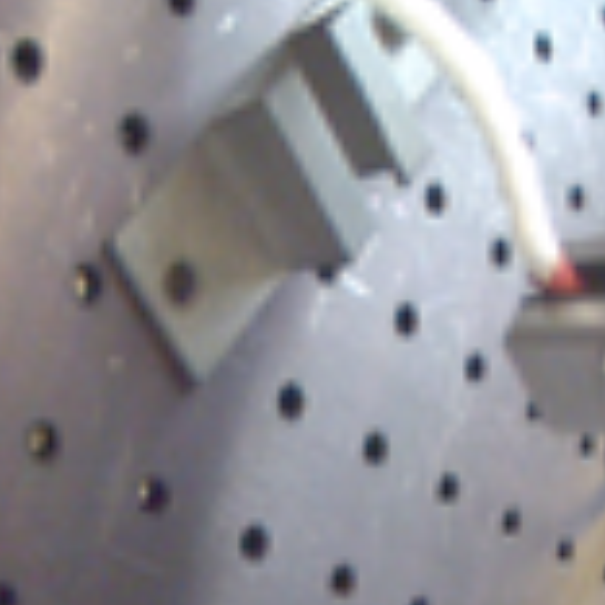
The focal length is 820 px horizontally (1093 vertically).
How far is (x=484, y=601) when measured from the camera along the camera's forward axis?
206mm

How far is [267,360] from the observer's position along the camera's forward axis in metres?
0.174

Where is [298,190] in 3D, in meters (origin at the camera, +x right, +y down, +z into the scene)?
(-0.001, -0.016, 0.152)

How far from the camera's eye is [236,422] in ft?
0.558

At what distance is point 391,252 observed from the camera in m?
0.191

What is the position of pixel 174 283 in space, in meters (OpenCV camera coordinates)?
(-0.026, -0.003, 0.167)

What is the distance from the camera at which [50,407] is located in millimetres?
150

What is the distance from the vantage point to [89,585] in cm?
15.3

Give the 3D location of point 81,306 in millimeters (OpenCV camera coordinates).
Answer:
(-42, 0, 153)

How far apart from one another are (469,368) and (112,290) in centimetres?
10.1

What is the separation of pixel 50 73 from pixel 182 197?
0.105 feet

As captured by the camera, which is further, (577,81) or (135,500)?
(577,81)

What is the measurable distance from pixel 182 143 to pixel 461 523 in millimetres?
100

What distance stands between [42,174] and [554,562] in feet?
0.519

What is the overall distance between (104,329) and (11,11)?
50mm

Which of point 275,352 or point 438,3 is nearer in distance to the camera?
point 275,352

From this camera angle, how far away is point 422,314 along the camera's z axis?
7.70 inches

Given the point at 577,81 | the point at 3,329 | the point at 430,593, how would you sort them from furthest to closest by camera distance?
the point at 577,81 > the point at 430,593 > the point at 3,329

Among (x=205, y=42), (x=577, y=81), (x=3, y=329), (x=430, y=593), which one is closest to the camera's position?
(x=3, y=329)

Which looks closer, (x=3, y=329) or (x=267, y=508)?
(x=3, y=329)

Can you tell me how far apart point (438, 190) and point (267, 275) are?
5.4 cm

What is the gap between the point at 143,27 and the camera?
16.0 cm

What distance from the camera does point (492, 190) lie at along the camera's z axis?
208 millimetres
